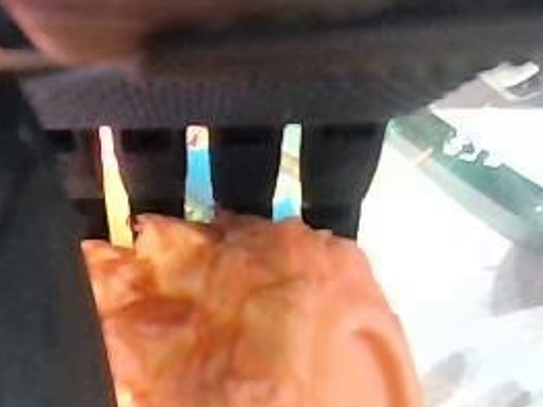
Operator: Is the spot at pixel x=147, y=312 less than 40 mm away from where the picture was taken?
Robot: No
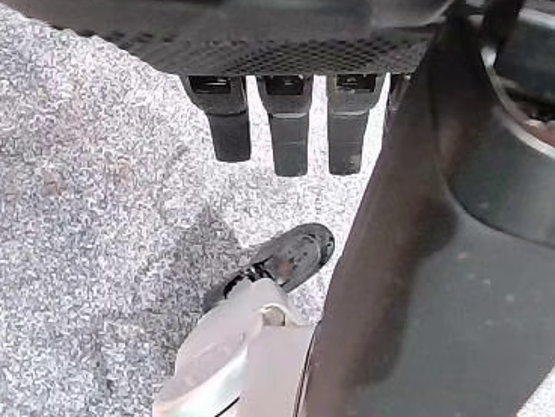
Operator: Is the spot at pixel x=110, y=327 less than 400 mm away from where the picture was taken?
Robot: No
